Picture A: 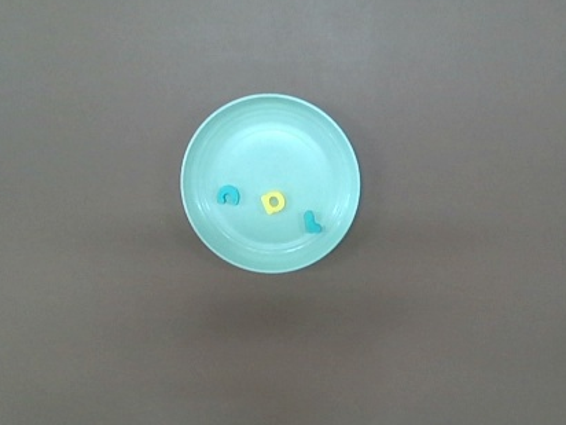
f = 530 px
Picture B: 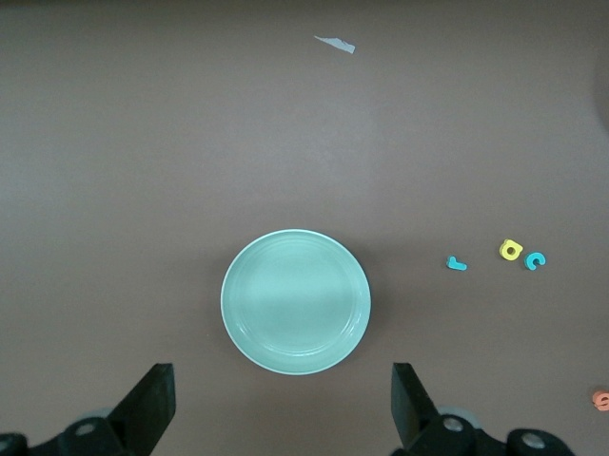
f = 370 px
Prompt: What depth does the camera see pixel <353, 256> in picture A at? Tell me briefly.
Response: Close to 62.5 cm.

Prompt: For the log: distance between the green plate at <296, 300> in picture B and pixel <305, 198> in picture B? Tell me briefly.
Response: Around 13.9 cm.

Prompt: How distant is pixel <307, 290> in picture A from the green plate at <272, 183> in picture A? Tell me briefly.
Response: roughly 13.5 cm

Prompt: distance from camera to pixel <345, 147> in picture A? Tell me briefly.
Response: About 58.0 cm from the camera.

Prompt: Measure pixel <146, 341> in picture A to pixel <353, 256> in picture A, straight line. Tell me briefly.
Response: roughly 27.6 cm

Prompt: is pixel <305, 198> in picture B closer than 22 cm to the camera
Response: nope

